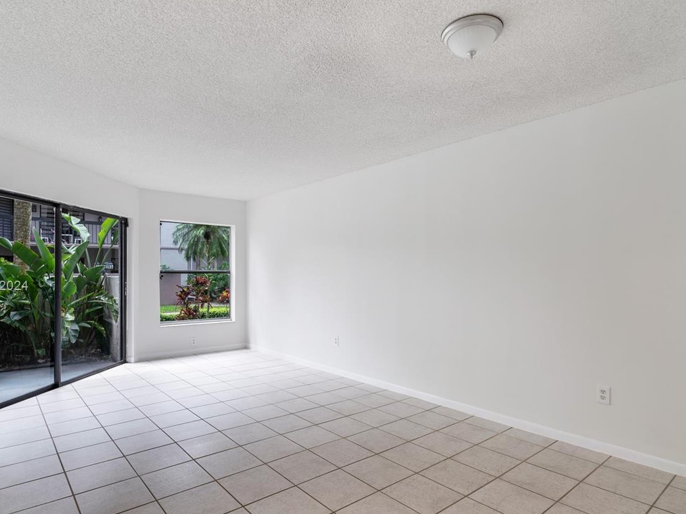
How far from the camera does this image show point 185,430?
3.34m

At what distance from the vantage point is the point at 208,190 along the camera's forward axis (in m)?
6.19

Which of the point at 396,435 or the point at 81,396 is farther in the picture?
the point at 81,396

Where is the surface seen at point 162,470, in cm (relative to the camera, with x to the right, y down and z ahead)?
(-119, 141, 264)

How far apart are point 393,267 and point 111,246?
3788 mm

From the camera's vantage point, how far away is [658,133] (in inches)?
116

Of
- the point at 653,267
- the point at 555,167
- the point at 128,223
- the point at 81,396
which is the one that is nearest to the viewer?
the point at 653,267

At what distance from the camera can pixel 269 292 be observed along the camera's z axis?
6.55 m

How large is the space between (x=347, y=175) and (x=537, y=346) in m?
2.95

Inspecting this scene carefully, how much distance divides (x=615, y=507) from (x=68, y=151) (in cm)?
533

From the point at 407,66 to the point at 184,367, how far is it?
469 cm

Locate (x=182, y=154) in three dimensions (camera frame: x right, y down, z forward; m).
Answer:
(-1.67, -1.05, 4.40)

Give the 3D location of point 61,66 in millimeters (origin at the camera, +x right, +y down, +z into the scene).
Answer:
(-1706, -1147, 2571)

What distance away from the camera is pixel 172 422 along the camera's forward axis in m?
3.50

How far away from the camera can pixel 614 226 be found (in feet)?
10.2

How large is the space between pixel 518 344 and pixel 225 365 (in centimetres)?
387

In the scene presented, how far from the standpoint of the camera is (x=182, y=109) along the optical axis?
10.6 feet

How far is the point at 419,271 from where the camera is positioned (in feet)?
14.3

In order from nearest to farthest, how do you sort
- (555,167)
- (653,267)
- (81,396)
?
(653,267) < (555,167) < (81,396)

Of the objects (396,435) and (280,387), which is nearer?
(396,435)

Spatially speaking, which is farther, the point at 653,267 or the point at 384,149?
the point at 384,149

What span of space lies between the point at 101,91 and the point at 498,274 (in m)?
3.37

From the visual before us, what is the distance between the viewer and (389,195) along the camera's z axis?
187 inches
